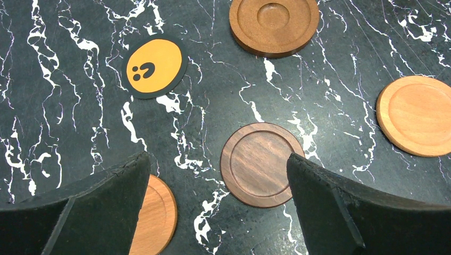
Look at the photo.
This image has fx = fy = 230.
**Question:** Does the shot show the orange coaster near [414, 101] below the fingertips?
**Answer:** No

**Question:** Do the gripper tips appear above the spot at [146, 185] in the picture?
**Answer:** Yes

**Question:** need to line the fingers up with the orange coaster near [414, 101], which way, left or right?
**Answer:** Right

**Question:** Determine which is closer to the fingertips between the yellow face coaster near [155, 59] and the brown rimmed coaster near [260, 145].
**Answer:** The brown rimmed coaster

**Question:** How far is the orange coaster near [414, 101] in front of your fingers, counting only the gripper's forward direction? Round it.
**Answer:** 10 centimetres

